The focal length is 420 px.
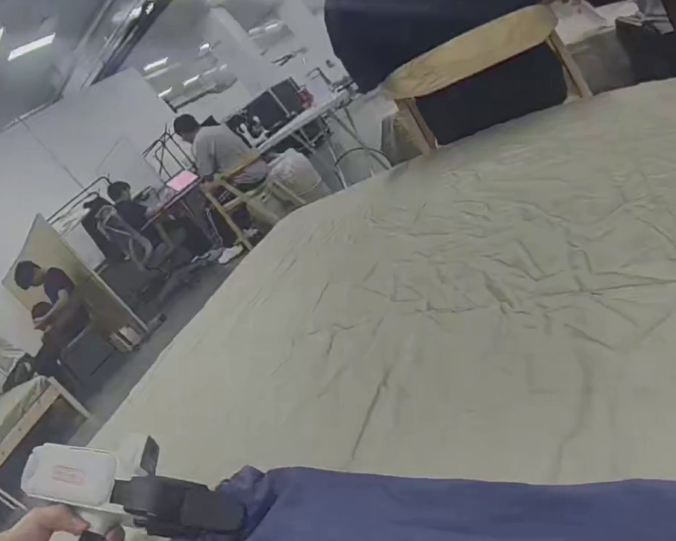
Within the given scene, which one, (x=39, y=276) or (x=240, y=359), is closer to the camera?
(x=240, y=359)

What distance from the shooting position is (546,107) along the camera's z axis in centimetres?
103.0

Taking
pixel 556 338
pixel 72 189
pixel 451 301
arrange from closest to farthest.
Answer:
pixel 556 338
pixel 451 301
pixel 72 189

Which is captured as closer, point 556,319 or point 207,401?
point 556,319

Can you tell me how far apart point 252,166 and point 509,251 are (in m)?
3.118

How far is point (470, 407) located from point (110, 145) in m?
6.192

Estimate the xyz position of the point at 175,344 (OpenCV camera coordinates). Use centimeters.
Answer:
(-38.9, 17.1, 95.7)

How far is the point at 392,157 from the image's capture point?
2116 mm

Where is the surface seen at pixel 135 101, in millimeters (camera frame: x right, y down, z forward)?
(-2894, -2800, 5884)

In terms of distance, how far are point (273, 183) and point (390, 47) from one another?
2913mm

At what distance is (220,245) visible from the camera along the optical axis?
156.91 inches

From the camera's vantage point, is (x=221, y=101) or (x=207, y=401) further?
(x=221, y=101)

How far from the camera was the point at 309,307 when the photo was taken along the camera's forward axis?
2.335 ft

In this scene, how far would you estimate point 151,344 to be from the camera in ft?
10.189

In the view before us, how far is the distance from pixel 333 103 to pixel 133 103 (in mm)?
5520

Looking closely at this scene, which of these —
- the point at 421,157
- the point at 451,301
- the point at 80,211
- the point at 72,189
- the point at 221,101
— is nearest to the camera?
the point at 451,301

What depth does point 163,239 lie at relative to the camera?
381.3 centimetres

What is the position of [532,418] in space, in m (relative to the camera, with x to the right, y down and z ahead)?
(0.161, 0.106, 0.310)

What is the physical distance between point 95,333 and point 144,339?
451mm

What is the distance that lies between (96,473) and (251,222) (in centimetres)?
362.1

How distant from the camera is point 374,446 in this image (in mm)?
371

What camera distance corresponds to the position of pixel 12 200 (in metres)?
4.091

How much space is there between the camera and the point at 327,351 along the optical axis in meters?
0.559
